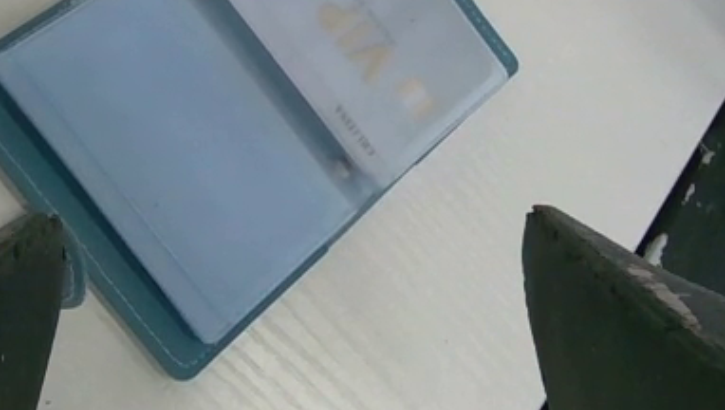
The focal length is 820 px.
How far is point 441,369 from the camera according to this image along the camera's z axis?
0.858ft

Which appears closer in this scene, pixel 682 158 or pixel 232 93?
pixel 232 93

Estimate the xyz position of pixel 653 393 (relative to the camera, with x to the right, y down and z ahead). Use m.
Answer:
(0.033, 0.021, 0.099)

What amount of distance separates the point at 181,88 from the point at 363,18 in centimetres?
6.1

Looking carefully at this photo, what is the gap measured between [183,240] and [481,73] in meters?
0.108

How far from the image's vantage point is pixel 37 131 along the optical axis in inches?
8.11

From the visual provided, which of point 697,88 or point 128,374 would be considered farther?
point 697,88

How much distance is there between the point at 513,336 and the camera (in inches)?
10.86

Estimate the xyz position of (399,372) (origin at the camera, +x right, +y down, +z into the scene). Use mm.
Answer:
(10, 50, 255)

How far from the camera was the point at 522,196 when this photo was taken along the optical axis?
0.287m

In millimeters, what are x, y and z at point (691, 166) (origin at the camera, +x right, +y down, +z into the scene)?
(127, -16, 327)

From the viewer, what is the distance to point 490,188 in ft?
0.922

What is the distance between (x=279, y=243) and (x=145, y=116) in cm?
5.2

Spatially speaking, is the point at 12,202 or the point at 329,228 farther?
the point at 329,228

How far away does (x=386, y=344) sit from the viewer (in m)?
0.254

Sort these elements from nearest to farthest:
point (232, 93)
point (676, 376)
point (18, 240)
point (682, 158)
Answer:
point (676, 376), point (18, 240), point (232, 93), point (682, 158)

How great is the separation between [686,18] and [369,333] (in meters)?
0.195

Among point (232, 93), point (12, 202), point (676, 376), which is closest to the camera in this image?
point (676, 376)

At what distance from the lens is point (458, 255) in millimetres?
271

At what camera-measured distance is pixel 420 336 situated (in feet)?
0.853

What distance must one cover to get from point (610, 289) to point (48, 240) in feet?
0.292

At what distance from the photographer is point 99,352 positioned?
0.215 metres
